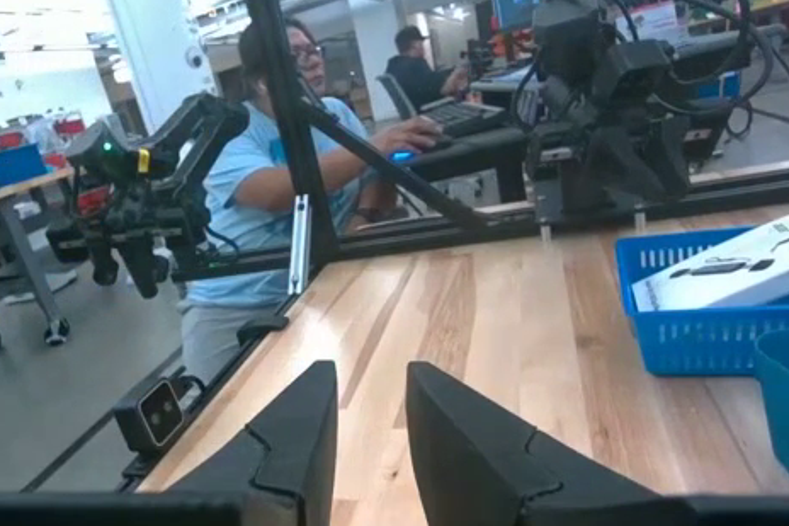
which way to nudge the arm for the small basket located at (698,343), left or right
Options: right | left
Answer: right
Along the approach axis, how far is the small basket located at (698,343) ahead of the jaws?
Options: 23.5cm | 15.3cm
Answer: 23.5cm
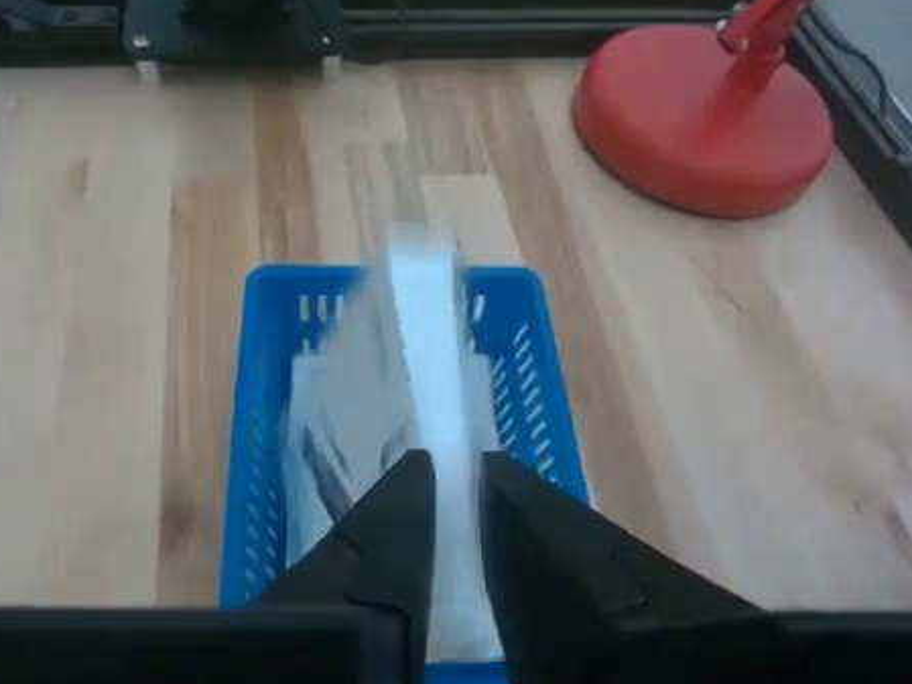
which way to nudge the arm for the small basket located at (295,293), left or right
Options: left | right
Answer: left
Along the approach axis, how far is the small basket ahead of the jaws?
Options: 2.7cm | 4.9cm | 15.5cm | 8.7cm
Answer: 15.5cm
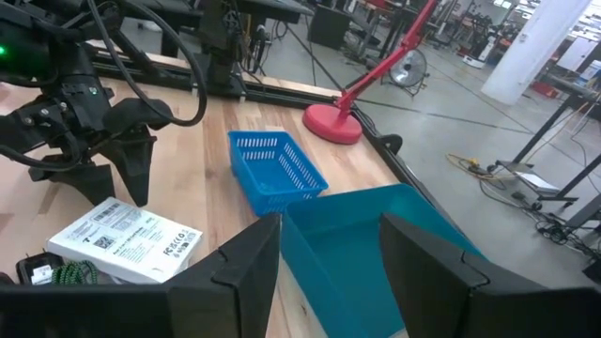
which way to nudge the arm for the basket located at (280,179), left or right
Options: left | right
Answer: left
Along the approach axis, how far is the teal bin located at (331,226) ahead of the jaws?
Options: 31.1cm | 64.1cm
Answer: 31.1cm
